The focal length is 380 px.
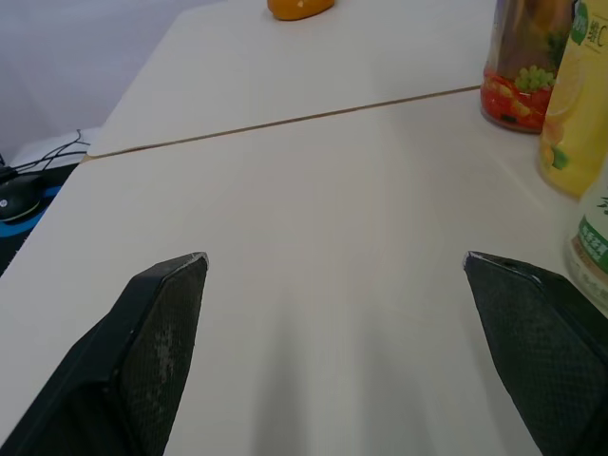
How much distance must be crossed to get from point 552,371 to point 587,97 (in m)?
0.134

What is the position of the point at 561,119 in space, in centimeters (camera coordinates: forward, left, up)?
(16.6, -11.4, 4.8)

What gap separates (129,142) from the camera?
295 millimetres

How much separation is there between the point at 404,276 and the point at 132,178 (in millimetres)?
197

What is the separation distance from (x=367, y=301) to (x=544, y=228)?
0.089m

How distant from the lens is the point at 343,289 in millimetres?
161

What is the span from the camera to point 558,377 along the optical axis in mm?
65

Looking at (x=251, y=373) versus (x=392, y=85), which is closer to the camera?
(x=251, y=373)

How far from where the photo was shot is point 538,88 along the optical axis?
0.193 meters

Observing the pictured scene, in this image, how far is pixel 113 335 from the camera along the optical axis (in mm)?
62

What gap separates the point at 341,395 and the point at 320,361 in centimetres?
1.5

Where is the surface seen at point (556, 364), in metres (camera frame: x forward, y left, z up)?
(0.066, -0.045, -0.024)

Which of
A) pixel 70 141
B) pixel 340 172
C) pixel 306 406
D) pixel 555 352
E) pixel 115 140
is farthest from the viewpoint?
pixel 70 141

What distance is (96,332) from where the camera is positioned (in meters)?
0.063

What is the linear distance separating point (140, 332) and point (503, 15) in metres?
0.221

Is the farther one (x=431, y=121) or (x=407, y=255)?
(x=431, y=121)

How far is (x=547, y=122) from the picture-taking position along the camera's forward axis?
177 millimetres

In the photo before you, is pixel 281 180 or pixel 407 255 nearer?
pixel 407 255

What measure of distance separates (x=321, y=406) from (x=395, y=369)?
29 mm

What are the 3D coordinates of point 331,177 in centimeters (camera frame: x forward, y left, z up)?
(21.8, -1.5, 2.9)

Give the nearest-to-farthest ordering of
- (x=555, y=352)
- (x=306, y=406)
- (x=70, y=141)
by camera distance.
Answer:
(x=555, y=352) < (x=306, y=406) < (x=70, y=141)

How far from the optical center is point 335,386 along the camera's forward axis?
0.133 meters

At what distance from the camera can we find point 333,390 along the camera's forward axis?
13.2cm
